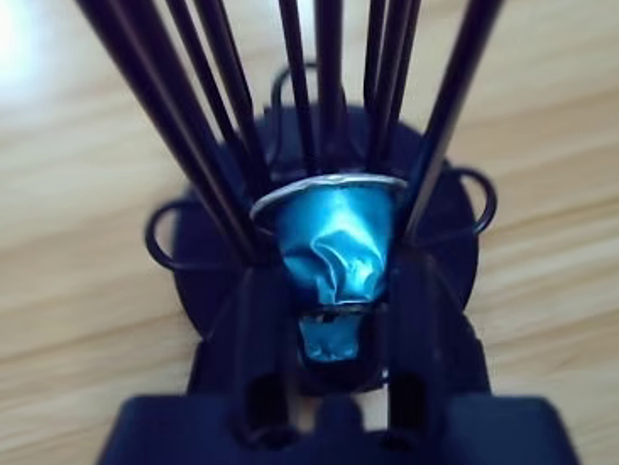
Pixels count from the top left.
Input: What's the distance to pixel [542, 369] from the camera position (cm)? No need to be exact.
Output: I'd say 17 cm.
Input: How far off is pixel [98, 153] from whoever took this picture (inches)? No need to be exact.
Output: Around 8 in.
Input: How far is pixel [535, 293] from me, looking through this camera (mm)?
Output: The depth is 175 mm.
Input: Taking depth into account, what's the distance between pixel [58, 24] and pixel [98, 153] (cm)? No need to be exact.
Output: ~6 cm
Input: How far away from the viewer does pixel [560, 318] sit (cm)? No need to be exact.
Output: 17 cm from the camera.
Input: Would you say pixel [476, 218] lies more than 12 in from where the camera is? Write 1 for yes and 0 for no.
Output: 0
